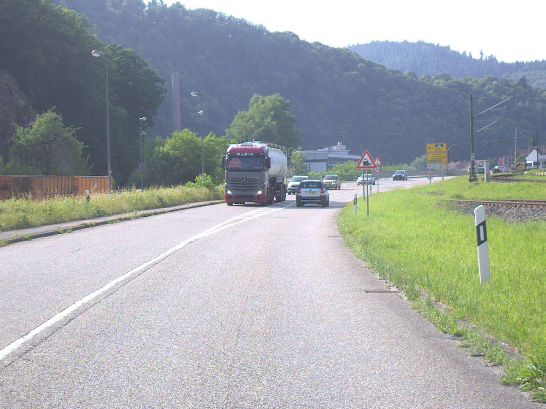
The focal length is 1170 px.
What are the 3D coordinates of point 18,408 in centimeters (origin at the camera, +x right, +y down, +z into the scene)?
(-173, 138, 793)

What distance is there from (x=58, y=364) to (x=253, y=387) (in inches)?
79.3

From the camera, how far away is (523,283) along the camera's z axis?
14.2 m

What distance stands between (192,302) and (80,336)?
11.7 ft

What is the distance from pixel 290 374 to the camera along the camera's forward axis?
9426 millimetres

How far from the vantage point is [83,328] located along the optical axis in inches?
482

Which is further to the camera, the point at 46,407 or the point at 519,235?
the point at 519,235

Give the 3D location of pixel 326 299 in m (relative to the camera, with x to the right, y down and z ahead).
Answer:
(0.70, 1.25, 15.47)

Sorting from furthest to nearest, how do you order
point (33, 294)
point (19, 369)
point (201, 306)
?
point (33, 294)
point (201, 306)
point (19, 369)

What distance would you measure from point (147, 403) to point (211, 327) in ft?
14.3

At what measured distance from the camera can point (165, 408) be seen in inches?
315

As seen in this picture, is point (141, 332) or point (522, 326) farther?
point (141, 332)

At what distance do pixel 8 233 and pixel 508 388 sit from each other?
2380 cm

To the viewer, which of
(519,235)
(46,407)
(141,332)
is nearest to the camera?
(46,407)

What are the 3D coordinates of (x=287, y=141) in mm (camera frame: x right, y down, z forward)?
(935, -4169, 77616)

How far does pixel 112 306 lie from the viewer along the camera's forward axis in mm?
14288

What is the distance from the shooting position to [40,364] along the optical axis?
986 centimetres

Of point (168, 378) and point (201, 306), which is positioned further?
point (201, 306)

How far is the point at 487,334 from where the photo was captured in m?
10.8

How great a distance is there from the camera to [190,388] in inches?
347

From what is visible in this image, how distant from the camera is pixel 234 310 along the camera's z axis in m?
14.1

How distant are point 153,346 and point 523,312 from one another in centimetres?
366

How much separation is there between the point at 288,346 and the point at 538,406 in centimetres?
338
